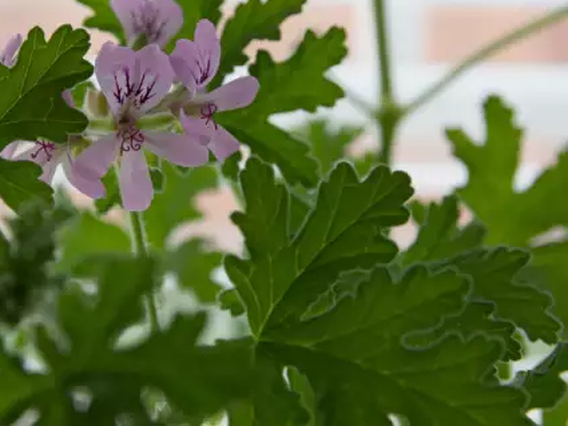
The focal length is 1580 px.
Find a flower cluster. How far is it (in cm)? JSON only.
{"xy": [147, 96], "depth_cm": 26.7}
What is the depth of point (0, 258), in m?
0.314
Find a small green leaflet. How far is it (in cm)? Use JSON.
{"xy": [15, 114], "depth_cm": 26.9}
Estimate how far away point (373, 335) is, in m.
0.263
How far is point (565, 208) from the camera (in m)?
0.375
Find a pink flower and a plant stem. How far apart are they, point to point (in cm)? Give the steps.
Pink flower: at (126, 108), depth ≈ 27.2 cm
Plant stem: at (143, 253), depth ≈ 29.1 cm
Gap in the image plane ≈ 2.6 cm
Depth gap = 29.1 − 27.2 = 1.9 cm
Straight-line distance = √(gap in the image plane² + depth gap²) = √(2.6² + 1.9²) = 3.2 cm
